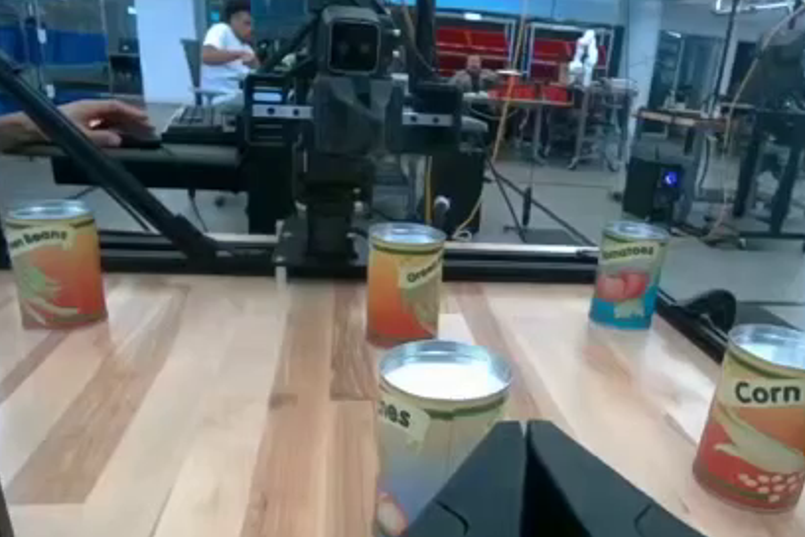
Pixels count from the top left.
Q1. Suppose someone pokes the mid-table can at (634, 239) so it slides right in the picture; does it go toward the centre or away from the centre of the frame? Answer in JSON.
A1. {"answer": "away from the centre"}

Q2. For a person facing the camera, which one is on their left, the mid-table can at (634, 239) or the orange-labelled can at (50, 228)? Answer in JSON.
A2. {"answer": "the mid-table can"}

